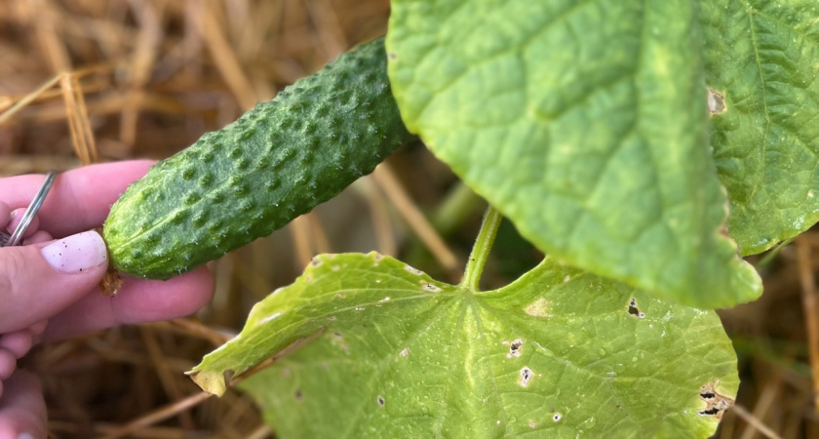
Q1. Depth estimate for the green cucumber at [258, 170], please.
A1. I'd estimate 9.2 inches.

